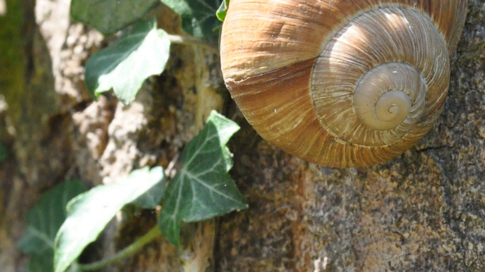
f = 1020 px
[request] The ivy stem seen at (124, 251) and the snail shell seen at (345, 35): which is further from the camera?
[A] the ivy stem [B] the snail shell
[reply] [A]
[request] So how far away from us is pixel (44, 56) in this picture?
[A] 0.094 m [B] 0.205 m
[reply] [B]
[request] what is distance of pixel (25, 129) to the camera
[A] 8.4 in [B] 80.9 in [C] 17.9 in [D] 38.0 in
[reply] [A]
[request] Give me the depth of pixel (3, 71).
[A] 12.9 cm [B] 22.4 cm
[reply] [B]
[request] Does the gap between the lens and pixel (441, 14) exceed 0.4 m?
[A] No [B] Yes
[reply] [A]
